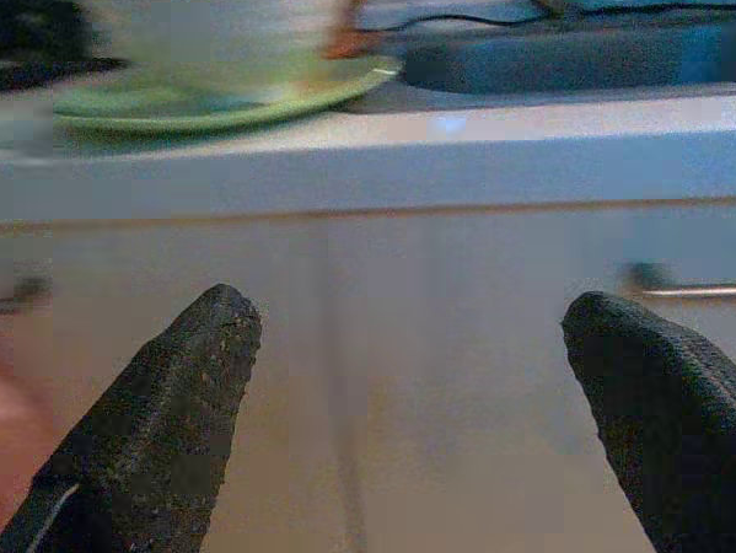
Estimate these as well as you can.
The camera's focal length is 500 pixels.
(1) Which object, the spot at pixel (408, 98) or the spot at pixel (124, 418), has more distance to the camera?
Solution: the spot at pixel (408, 98)
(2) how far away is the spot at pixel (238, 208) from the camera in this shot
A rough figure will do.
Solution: 11 inches
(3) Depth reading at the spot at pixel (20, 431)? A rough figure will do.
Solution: 13 inches
